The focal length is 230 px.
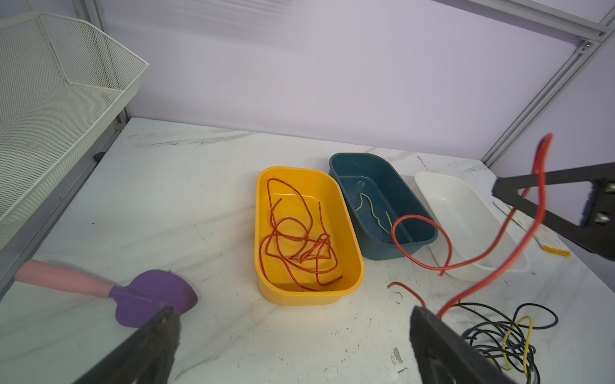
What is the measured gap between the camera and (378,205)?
55.0 centimetres

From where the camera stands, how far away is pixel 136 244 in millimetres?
354

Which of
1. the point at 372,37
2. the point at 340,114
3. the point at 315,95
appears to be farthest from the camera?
the point at 340,114

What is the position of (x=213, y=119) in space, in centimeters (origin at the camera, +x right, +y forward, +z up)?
(-26.3, 63.5, 19.1)

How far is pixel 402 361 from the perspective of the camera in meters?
0.338

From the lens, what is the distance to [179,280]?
323 mm

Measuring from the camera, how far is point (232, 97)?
605mm

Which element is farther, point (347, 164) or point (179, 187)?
point (347, 164)

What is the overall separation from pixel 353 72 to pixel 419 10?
7.10 inches

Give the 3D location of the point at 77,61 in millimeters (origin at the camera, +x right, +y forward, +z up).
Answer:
(-362, 344, 192)

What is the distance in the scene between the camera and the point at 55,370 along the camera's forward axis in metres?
0.241

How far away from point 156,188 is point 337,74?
494mm

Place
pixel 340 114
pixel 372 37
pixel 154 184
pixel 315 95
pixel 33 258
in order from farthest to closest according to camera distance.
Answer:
pixel 340 114, pixel 315 95, pixel 372 37, pixel 154 184, pixel 33 258

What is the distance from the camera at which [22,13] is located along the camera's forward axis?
28.9 centimetres

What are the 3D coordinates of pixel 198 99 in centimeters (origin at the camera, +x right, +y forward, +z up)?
(-28.9, 59.5, 22.7)

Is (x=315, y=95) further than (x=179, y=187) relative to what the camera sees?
Yes

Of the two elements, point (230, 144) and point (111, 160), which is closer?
point (111, 160)

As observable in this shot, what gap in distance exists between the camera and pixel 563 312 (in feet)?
1.550

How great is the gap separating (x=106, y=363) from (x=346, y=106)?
0.688m

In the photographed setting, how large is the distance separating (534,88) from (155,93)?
1085mm

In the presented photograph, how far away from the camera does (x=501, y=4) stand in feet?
1.783

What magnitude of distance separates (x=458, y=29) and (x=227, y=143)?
2.051 feet

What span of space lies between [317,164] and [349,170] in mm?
84
